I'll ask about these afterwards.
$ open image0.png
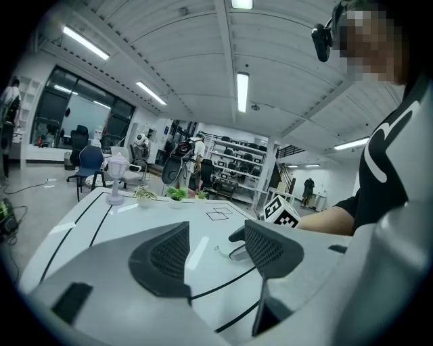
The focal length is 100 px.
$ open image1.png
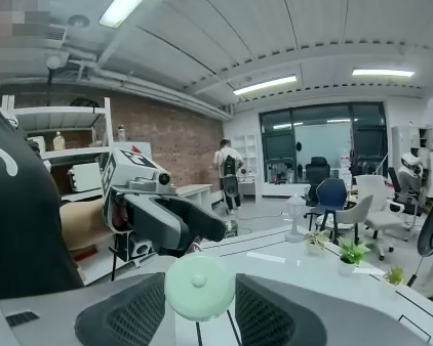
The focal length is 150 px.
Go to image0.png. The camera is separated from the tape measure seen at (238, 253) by 21 centimeters.
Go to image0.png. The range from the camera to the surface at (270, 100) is 202 centimeters.
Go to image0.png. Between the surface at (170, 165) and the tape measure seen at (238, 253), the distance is 155 centimeters.
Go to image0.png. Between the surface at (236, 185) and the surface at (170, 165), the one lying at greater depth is the surface at (236, 185).
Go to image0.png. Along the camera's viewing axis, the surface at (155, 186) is 265 centimeters out.
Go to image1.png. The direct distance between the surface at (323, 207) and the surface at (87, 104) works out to 318 centimeters.
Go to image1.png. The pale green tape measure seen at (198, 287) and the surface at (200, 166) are 393 centimeters apart.
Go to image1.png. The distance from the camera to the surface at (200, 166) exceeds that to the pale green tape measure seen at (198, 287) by 390 centimeters.
